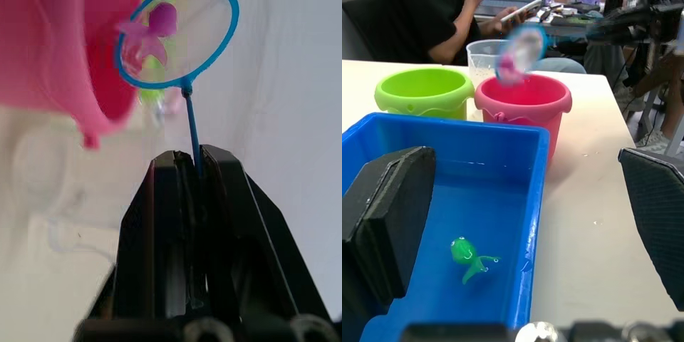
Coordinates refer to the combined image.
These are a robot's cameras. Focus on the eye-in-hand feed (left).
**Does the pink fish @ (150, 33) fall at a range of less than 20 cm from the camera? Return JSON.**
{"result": true}

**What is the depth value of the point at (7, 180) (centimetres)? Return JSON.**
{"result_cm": 20.7}

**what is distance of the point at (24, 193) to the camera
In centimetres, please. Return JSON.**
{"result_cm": 22.3}

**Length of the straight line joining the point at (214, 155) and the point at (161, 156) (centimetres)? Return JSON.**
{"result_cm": 1.6}

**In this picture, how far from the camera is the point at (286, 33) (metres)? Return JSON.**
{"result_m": 0.608}

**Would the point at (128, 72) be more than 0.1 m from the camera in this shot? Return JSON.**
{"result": true}

